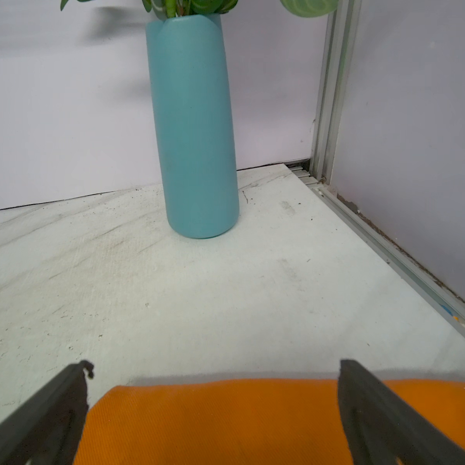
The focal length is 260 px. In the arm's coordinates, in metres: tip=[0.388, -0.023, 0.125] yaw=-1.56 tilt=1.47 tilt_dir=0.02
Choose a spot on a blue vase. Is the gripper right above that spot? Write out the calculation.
Blue vase: at (191, 128)
Where the gripper would land: below the image
Gap right in the image ≈ -0.020 m
Gap up in the image ≈ 0.239 m
Image right, in the arm's axes = (cos(yaw), sin(yaw)) = (cos(-1.56), sin(-1.56)) = (0.011, -1.000)
Image up, in the arm's axes = (-sin(yaw), cos(yaw)) = (1.000, 0.011)
Move = gap right × image right + gap up × image up = -0.020 × (0.011, -1.000) + 0.239 × (1.000, 0.011) = (0.239, 0.023) m
New position = tip + move = (0.388, -0.023) + (0.239, 0.023) = (0.627, 0.000) m
Distance to move = √(0.239² + 0.023²) = 0.240 m
Lined up (within 0.02 m)? 0.240 ≥ 0.02, so no
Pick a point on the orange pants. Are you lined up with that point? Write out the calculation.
Orange pants: at (224, 418)
Where the gripper would land: below the image
Gap right in the image ≈ 0.001 m
Gap up in the image ≈ 0.022 m
Image right, in the arm's axes = (cos(yaw), sin(yaw)) = (cos(-1.56), sin(-1.56)) = (0.011, -1.000)
Image up, in the arm's axes = (-sin(yaw), cos(yaw)) = (1.000, 0.011)
Move = gap right × image right + gap up × image up = 0.001 × (0.011, -1.000) + 0.022 × (1.000, 0.011) = (0.022, -0.001) m
New position = tip + move = (0.388, -0.023) + (0.022, -0.001) = (0.410, -0.024) m
Distance to move = √(0.022² + (-0.001)²) = 0.022 m
Lined up (within 0.02 m)? 0.022 ≥ 0.02, so no
